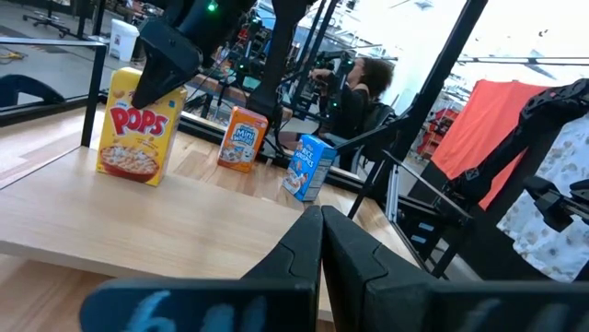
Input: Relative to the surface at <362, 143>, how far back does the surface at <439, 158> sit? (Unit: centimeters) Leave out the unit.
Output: 279.3
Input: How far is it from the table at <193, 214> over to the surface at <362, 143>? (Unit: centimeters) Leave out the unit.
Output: 51.8
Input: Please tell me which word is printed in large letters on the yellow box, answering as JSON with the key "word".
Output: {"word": "POPS"}
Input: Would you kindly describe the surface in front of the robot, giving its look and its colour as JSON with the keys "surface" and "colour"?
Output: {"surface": "flat, wood-look tabletop", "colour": "light brown"}
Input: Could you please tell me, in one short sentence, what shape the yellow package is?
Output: It is a rectangular box.
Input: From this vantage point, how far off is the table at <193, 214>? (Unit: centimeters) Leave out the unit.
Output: 35.4
